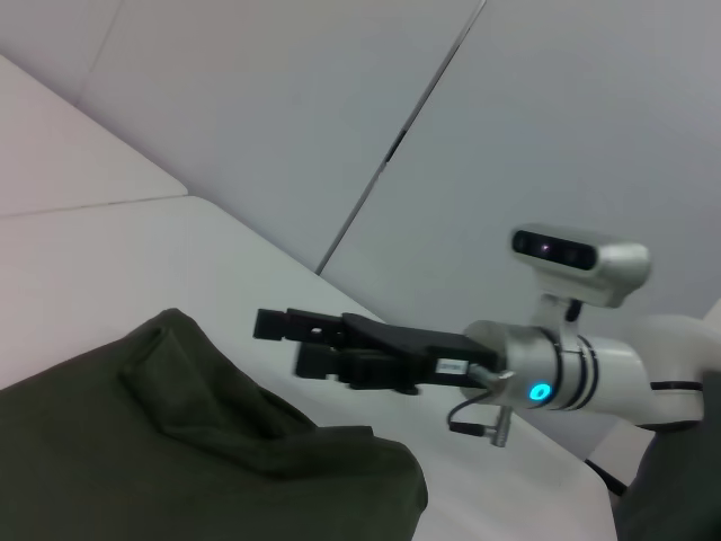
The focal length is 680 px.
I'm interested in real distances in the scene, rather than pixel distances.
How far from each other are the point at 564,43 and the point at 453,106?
0.416 feet

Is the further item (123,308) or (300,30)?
(300,30)

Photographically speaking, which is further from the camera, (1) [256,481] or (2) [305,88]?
(2) [305,88]

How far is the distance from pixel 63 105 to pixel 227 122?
0.208 meters

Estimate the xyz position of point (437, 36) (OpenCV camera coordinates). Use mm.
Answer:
(91, -255, 739)

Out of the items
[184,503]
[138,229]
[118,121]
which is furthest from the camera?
[118,121]

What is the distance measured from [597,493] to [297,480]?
1.338ft

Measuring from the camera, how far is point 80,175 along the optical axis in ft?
2.281

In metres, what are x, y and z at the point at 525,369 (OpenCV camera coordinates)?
(0.109, 0.060, 0.437)

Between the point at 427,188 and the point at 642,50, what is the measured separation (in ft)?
0.837

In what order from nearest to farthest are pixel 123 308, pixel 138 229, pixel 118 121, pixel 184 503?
pixel 184 503 < pixel 123 308 < pixel 138 229 < pixel 118 121

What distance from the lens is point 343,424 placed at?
0.549 m

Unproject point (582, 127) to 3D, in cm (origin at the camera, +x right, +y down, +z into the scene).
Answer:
(24.0, -15.3, 72.1)

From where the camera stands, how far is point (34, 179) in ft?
2.066

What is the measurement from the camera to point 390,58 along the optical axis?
757 mm

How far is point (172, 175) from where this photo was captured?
0.852 m

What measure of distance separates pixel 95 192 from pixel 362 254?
11.79 inches

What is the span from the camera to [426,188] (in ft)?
2.544

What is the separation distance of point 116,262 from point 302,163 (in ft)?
0.958

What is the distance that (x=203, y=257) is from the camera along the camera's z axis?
2.239ft

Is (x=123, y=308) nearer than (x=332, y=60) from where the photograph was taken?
Yes

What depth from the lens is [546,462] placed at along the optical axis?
710mm

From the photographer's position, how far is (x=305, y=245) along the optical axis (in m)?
0.825
